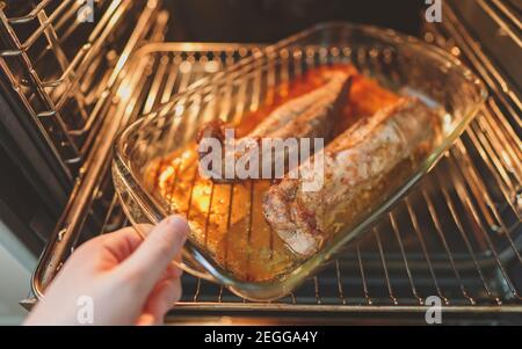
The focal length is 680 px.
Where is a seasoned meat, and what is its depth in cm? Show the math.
Pixel: (347, 173)
Opposite edges: (277, 233), (426, 108)
Apparent size = sqrt((426 - 277)**2 + (233 - 108)**2) = 194 px
Actual size ~ 15.1 cm
Depth = focal length * actual size / apparent size = 680 * 15.1 / 194 = 52.9 cm
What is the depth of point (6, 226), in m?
0.492
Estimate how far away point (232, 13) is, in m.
0.735
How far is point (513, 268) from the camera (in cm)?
53.5
